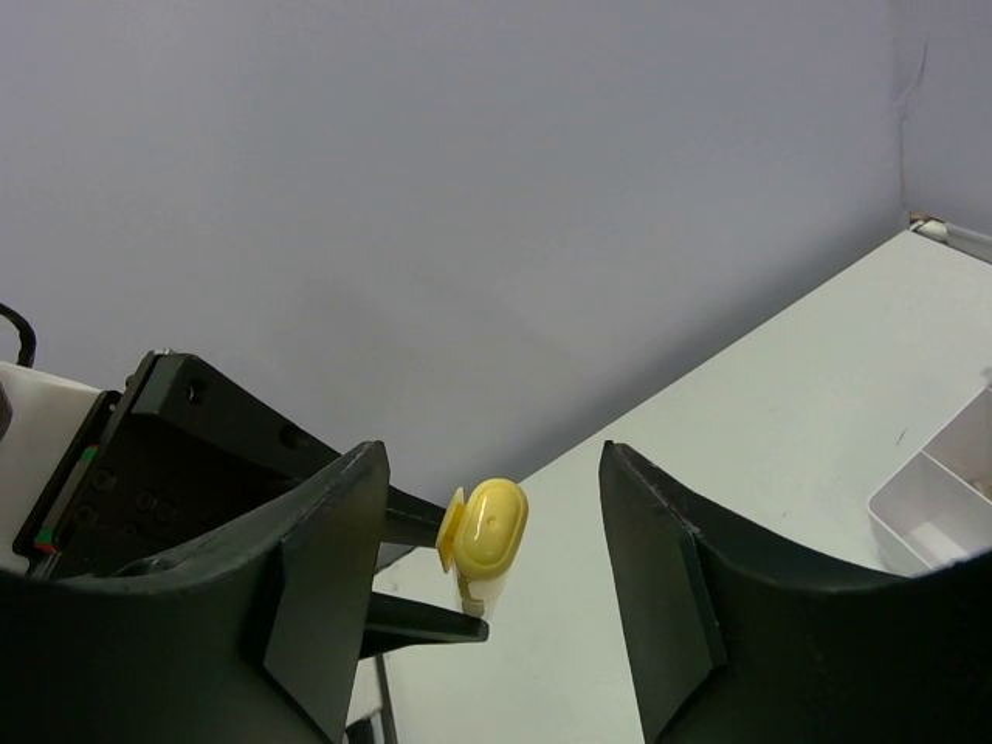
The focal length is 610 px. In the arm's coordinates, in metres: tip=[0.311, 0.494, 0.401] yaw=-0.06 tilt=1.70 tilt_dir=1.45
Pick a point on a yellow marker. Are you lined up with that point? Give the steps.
Yellow marker: pixel (481, 533)
Where the gripper would land if it went straight down: below the picture
Offset right in the picture ≈ -0.014 m
Offset up in the picture ≈ -0.006 m, after correcting for the viewing angle (in raw pixels, the point is above the landing spot)
Picture right, in the arm's axes = (cos(yaw), sin(yaw)) = (cos(-0.06), sin(-0.06)) = (0.998, -0.060)
Picture up, in the arm's axes = (-sin(yaw), cos(yaw)) = (0.060, 0.998)
Move = offset right * picture right + offset up * picture up = -0.014 * (0.998, -0.060) + (-0.006) * (0.060, 0.998) = (-0.014, -0.005) m
New position = tip + move = (0.311, 0.494) + (-0.014, -0.005) = (0.297, 0.489) m
Length of the move = sqrt((-0.014)^2 + (-0.005)^2) = 0.015 m
Lined up (within 0.02 m)? 0.015 < 0.02, so yes
